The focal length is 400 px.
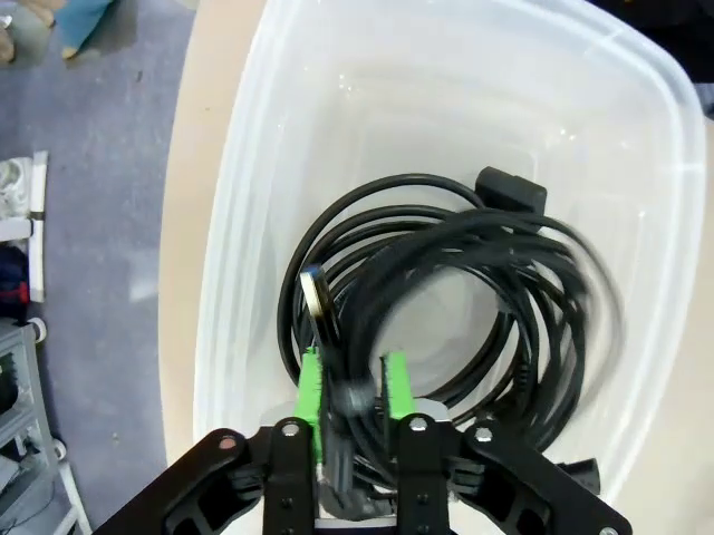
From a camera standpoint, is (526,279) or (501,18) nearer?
(501,18)

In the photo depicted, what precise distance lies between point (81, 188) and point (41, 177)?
0.562 ft

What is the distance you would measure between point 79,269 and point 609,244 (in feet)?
4.470

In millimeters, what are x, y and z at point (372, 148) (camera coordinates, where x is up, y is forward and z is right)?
(74, 230, 10)

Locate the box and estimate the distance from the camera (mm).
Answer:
[244,167], 134 mm

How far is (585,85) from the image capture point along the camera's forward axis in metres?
0.173

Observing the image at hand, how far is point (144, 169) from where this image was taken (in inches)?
41.96

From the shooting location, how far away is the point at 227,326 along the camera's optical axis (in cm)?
14.5

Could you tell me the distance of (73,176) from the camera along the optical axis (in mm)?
1049

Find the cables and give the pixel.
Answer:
(470, 280)

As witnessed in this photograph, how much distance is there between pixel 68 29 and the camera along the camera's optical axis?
908 millimetres

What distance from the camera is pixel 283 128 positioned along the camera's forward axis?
171 millimetres

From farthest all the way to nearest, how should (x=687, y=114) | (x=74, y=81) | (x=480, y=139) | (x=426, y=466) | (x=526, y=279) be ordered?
(x=74, y=81), (x=480, y=139), (x=526, y=279), (x=687, y=114), (x=426, y=466)

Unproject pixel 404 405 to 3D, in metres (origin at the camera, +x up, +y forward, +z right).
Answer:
(-0.039, 0.118, 0.015)

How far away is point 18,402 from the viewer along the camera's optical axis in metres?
0.969

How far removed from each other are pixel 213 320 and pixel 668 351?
0.207 metres

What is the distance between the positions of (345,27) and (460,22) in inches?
2.14

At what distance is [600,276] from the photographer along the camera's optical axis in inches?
8.23

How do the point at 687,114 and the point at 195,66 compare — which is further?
the point at 195,66
